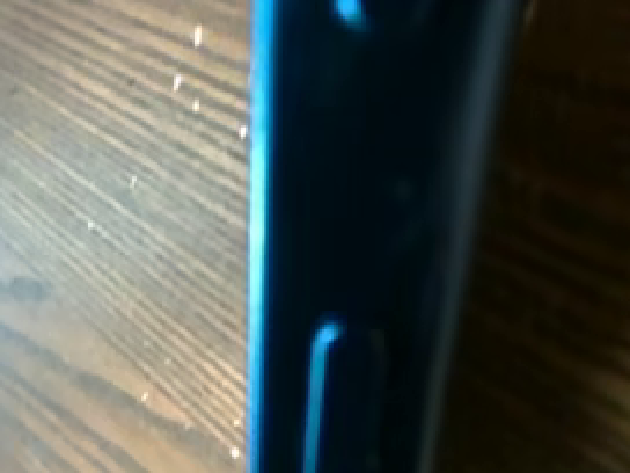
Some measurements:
depth of the point at (584, 137) - 9cm
farther object (the point at (93, 239) | the point at (596, 93)) - the point at (93, 239)
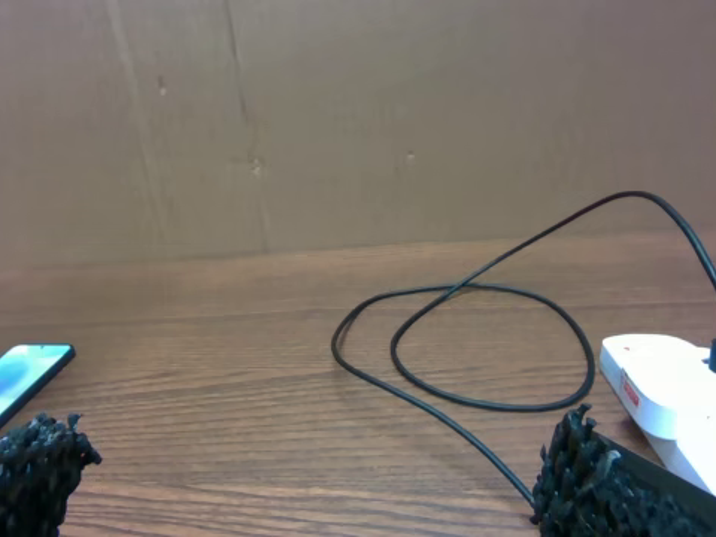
depth of the point at (521, 370) - 39cm
farther object (the point at (49, 39) | the point at (66, 225)) - the point at (66, 225)
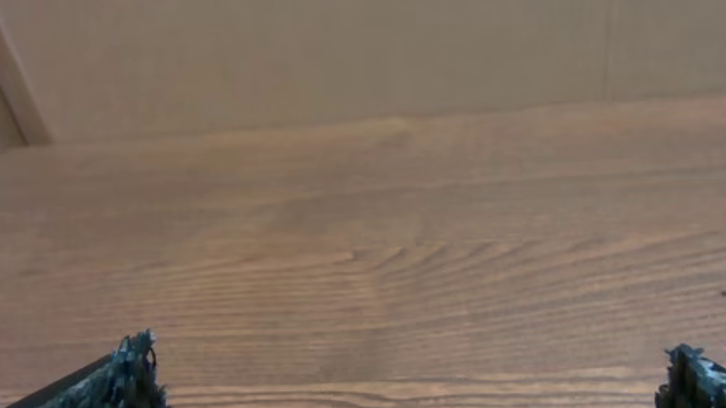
depth of the point at (12, 392) - 35cm
farther object (the point at (441, 5) | the point at (60, 319)) - the point at (441, 5)
